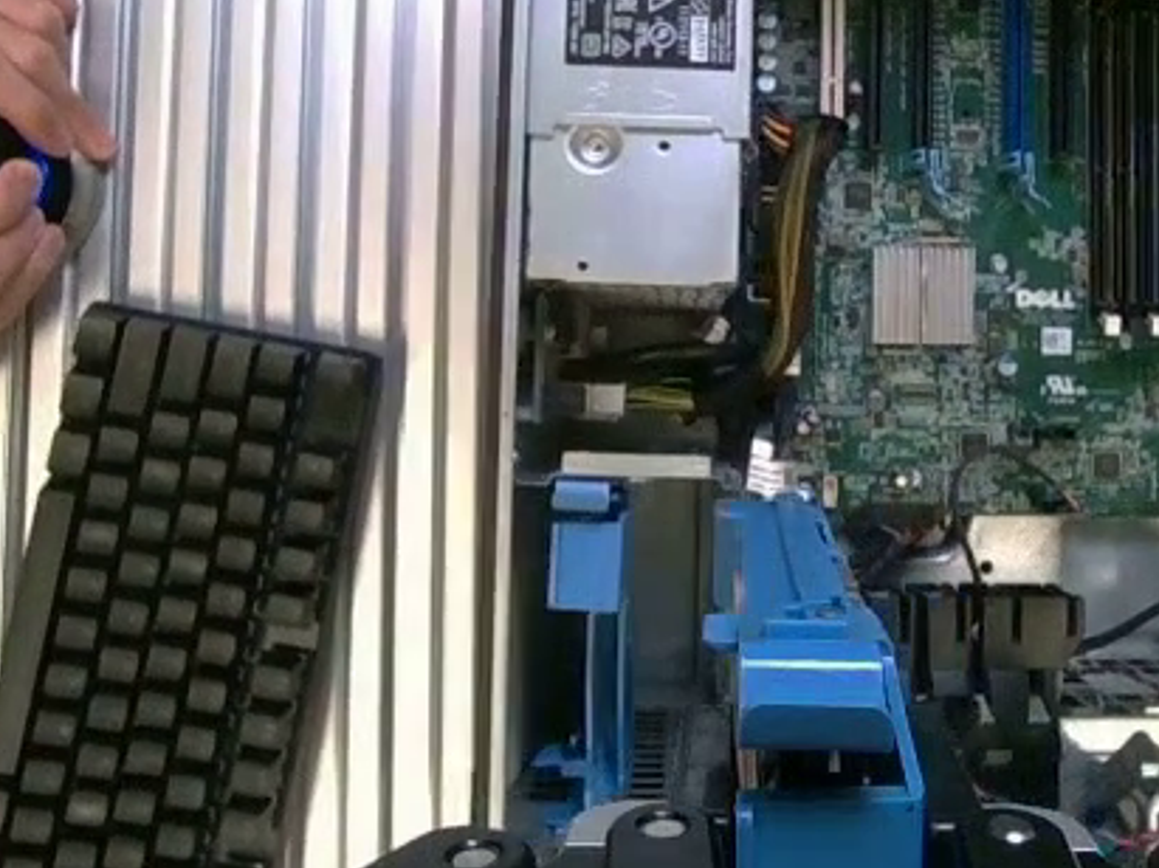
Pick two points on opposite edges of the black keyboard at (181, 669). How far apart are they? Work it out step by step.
Physical size ≈ 12.2 cm
Edge pixels: (7, 632), (302, 696)
Size in the image = √((302 - 7)² + (696 - 632)²) = 302 px
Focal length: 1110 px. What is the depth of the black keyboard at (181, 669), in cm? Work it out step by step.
Distance = focal length × physical size / size in the image = 1110 × 12.2 / 302 = 44.8 cm
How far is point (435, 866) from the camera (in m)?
0.091
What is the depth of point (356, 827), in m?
0.476
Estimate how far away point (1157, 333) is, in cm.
46.6
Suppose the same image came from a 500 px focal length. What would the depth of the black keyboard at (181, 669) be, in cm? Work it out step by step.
Distance = focal length × physical size / size in the image = 500 × 12.2 / 302 = 20.2 cm
